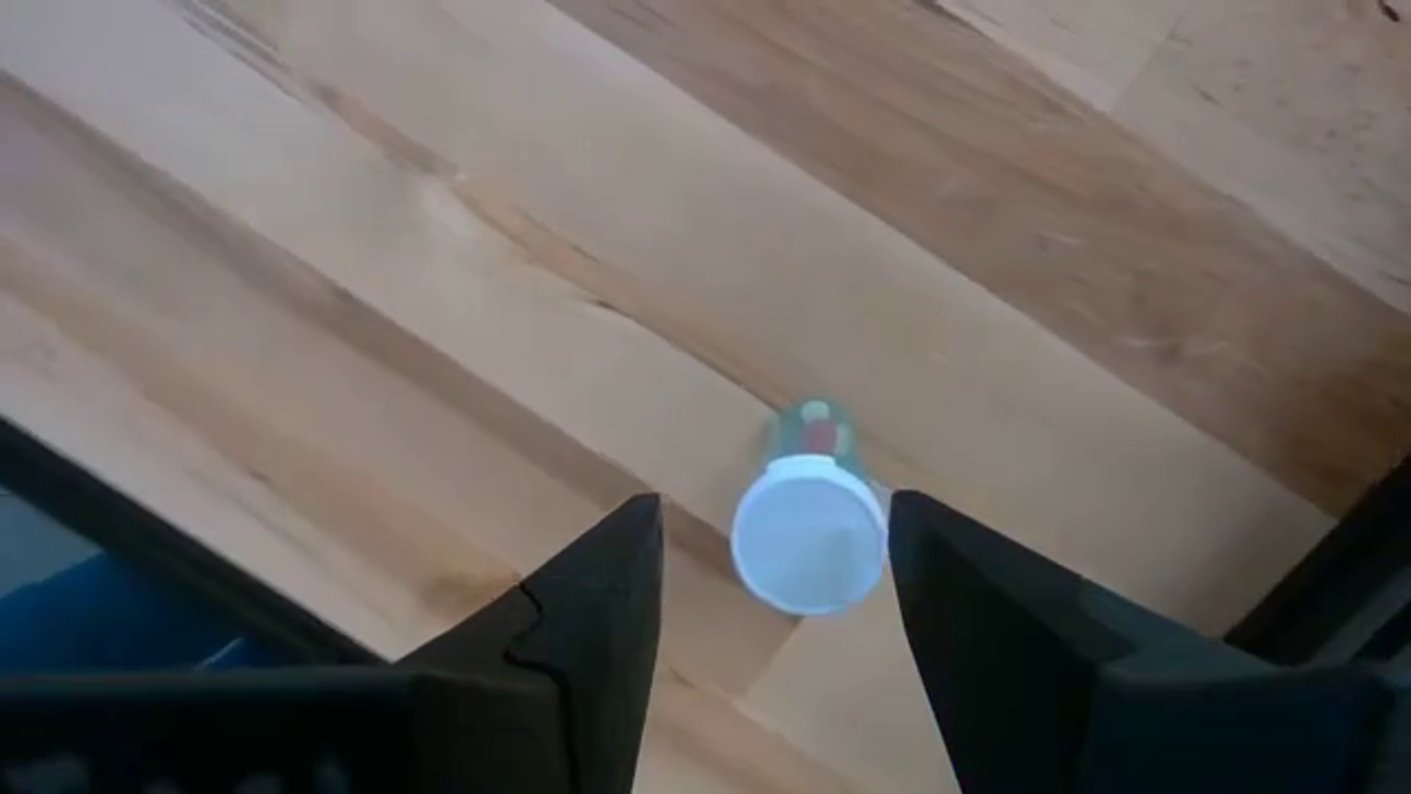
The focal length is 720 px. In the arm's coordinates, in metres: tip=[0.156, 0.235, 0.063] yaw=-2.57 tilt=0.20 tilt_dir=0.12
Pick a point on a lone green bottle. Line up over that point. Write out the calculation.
Lone green bottle: at (810, 537)
Where the gripper would land: (793, 494)
Offset right in the image: about 0.002 m
Offset up in the image: about -0.007 m
Image right, in the arm's axes = (cos(yaw), sin(yaw)) = (cos(-2.57), sin(-2.57)) = (-0.841, -0.541)
Image up, in the arm's axes = (-sin(yaw), cos(yaw)) = (0.541, -0.841)
Move = offset right * image right + offset up * image up = 0.002 * (-0.841, -0.541) + (-0.007) * (0.541, -0.841) = (-0.005, 0.005) m
Goal = tip + move = (0.156, 0.235) + (-0.005, 0.005) = (0.151, 0.240) m
Distance to move = sqrt((-0.005)^2 + 0.005^2) = 0.007 m
Lined up before moving (within 0.02 m)? 0.007 < 0.02, so yes
